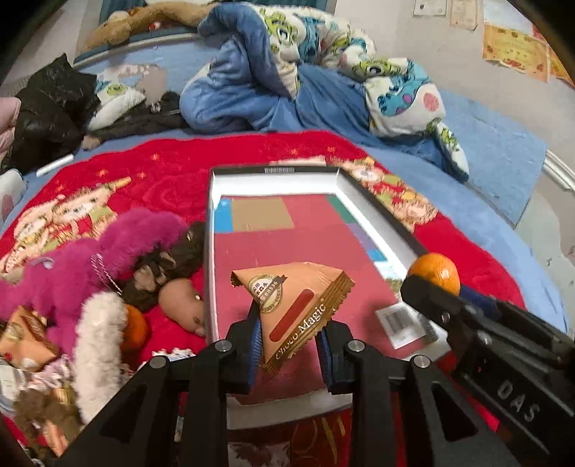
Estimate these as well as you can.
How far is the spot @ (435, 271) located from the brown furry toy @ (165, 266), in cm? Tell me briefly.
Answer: Roughly 19.5 cm.
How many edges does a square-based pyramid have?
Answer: Eight edges
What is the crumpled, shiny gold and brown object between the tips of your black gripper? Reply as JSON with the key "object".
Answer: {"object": "crumpled wrapper"}
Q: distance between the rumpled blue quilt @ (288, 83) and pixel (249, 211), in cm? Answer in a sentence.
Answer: The distance is about 62.3 cm.
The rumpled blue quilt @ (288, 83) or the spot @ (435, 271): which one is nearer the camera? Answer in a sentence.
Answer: Pretty sure it's the spot @ (435, 271).
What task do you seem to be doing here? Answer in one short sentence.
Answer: I seem to be moving a crumpled wrapper into or out of a white-rimmed container on a bed.
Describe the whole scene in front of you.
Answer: A white-rimmed container with a reddish inside sits on a red patterned cover, with a crumpled gold and brown wrapper held over it by my black gripper. To the left is a pile of mixed items, including fuzzy purple and brown things and shiny wrappers. Behind are rumpled blue bedding and a blanket with a colorful print on a pale background.
